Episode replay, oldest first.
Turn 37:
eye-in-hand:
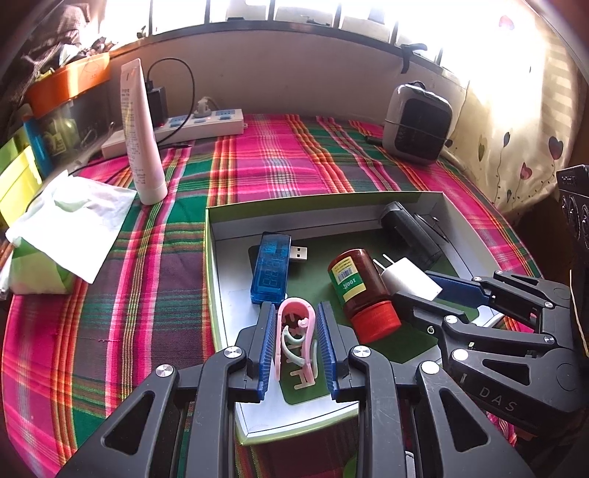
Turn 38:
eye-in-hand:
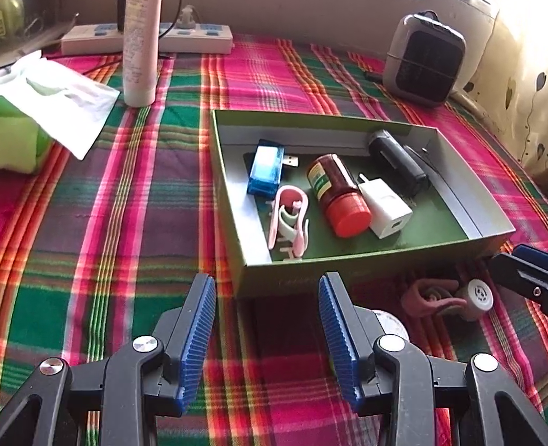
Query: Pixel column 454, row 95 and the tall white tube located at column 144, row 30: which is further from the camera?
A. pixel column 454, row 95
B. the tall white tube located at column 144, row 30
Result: A.
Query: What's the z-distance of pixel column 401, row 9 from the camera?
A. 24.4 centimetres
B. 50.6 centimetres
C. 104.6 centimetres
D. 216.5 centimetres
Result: B.
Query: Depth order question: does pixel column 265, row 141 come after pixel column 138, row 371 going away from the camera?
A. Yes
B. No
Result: A.
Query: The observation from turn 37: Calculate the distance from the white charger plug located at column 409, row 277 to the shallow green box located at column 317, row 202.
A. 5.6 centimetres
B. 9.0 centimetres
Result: B.
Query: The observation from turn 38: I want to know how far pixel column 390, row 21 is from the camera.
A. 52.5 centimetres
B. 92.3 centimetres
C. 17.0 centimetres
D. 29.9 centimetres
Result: A.
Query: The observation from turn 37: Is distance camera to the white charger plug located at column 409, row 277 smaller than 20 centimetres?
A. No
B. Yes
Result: B.
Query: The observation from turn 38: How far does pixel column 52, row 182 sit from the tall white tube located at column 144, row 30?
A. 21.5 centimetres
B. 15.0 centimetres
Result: B.
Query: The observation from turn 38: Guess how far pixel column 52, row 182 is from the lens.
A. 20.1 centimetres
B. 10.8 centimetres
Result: A.
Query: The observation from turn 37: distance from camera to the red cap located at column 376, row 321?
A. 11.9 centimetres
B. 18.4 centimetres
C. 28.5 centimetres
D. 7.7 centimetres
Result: A.
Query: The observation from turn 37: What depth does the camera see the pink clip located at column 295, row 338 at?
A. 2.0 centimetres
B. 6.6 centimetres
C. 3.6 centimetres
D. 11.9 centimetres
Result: D.
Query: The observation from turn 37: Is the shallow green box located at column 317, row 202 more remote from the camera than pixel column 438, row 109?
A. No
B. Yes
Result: A.
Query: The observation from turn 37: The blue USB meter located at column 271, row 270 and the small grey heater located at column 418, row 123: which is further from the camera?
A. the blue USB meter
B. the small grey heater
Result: B.
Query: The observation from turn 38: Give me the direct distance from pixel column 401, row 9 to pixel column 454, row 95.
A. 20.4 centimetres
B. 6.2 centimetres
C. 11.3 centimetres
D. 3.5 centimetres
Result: A.
